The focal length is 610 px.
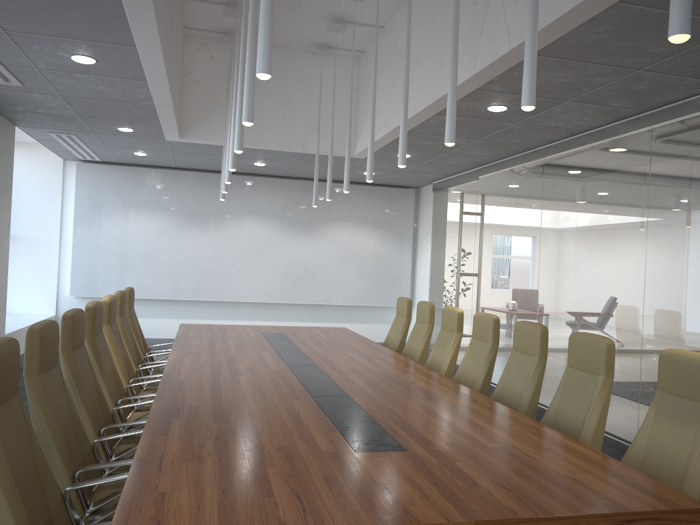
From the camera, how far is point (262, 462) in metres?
2.72

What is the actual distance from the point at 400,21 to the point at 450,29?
178 centimetres

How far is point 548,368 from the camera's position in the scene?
7.75 m

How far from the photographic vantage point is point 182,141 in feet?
29.1

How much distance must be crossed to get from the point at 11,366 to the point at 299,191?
972 cm

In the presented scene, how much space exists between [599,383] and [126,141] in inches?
302

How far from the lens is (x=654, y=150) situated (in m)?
6.11

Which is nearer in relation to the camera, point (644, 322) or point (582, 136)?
point (644, 322)

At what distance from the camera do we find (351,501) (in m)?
2.32

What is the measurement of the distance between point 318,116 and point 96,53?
161 inches

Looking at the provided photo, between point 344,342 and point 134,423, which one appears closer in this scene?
point 134,423

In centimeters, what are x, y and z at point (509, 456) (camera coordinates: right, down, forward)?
(78, 95, 297)

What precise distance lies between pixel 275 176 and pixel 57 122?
478 centimetres

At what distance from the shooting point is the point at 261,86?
9.00 metres

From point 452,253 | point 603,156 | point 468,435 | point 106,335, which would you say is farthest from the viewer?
point 452,253

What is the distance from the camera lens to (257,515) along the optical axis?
2149mm

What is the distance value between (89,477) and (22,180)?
920 cm

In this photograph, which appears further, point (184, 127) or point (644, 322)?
point (184, 127)

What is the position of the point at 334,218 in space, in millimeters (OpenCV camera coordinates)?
(-313, -897, 12330)

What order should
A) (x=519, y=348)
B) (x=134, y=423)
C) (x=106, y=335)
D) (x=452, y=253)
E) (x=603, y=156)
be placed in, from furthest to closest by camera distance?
1. (x=452, y=253)
2. (x=603, y=156)
3. (x=106, y=335)
4. (x=519, y=348)
5. (x=134, y=423)

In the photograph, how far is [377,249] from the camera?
1255 cm

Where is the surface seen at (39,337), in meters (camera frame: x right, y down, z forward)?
(-1.62, 0.39, 3.17)

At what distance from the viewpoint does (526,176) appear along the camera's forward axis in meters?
8.52
